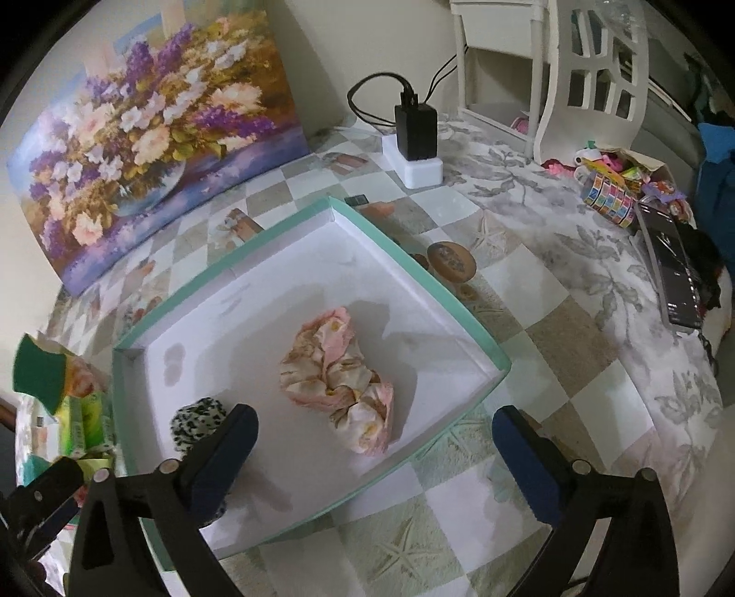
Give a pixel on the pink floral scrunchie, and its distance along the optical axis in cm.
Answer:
[340,386], 16.6 cm

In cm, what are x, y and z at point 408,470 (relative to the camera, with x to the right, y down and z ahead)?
(2.3, 9.1, 15.9)

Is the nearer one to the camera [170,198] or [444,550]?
[444,550]

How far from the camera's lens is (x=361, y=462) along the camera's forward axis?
162 millimetres

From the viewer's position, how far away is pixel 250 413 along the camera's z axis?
0.330 feet

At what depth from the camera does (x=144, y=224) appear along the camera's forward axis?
346mm

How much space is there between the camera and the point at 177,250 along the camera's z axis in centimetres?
31.0

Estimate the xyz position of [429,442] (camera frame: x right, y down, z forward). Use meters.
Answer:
(0.031, 0.065, 0.141)

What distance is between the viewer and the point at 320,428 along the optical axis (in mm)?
176

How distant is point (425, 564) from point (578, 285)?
25.4 cm

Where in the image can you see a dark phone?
(671, 271)

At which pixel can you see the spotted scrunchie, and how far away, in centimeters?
(198, 420), 16.2 centimeters

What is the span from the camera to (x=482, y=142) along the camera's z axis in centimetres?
36.2

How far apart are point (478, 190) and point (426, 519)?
0.328 meters

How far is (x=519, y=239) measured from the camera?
0.241 metres

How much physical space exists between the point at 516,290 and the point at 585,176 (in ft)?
0.979

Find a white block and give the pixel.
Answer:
(422,174)

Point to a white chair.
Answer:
[593, 78]

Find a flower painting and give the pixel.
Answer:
(147, 133)

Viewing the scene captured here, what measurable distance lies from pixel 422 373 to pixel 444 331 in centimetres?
3.5

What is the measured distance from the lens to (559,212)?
0.853ft

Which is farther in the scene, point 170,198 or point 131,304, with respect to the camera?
point 170,198
